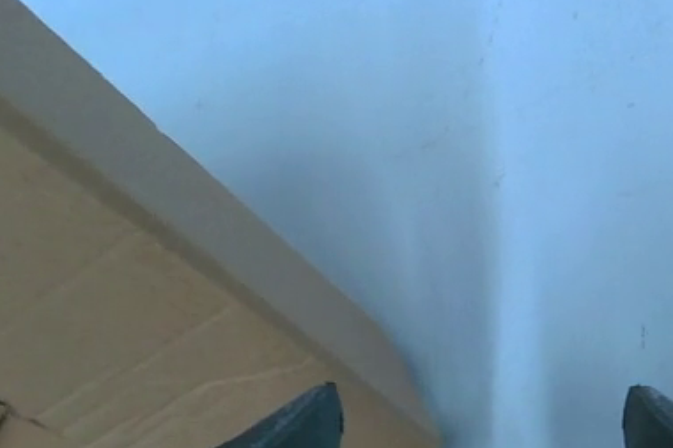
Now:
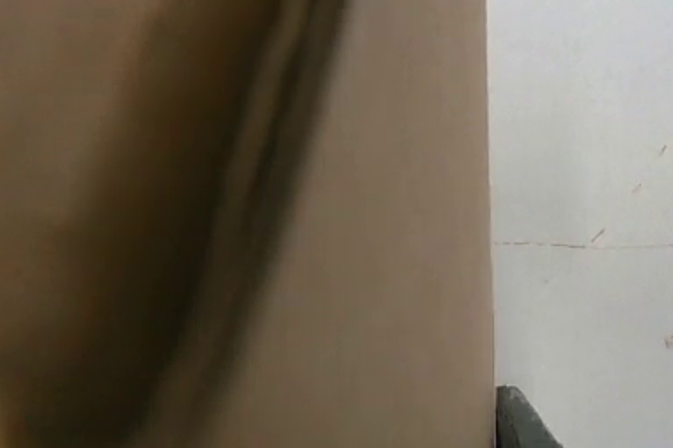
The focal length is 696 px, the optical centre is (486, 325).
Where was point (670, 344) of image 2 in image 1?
[496, 185]
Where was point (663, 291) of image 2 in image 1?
[489, 153]
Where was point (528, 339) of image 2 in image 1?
[408, 213]
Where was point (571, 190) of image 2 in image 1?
[426, 110]
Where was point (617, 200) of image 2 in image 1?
[454, 106]
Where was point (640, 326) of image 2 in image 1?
[476, 181]
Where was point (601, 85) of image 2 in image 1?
[439, 36]
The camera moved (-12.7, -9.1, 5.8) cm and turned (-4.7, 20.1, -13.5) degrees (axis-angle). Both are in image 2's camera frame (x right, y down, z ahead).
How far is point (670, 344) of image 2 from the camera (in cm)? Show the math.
Match in image 1: (496, 185)
Lens distortion: small
Corrected for the turn = (496, 185) rotated by (4.7, -20.1, 13.5) degrees = (286, 92)
Parallax in x = 286 - 670 = -384 px
Pixels from centre = 286 - 486 = -200 px
Depth = (focal length * move right - pixels from centre * move ahead) / parallax = (696 * (-12.7) - (-200) * 5.8) / (-384) = (-8839.2 - (-1160)) / (-384) = -7679.2 / (-384) = 20.0 cm
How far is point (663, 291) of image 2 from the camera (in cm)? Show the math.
Match in image 1: (489, 153)
Lens distortion: small
Corrected for the turn = (489, 153) rotated by (4.7, -20.1, 13.5) degrees = (286, 56)
Parallax in x = 286 - 663 = -377 px
Pixels from centre = 286 - 486 = -200 px
Depth = (focal length * move right - pixels from centre * move ahead) / parallax = (696 * (-12.7) - (-200) * 5.8) / (-377) = (-8839.2 - (-1160)) / (-377) = -7679.2 / (-377) = 20.4 cm
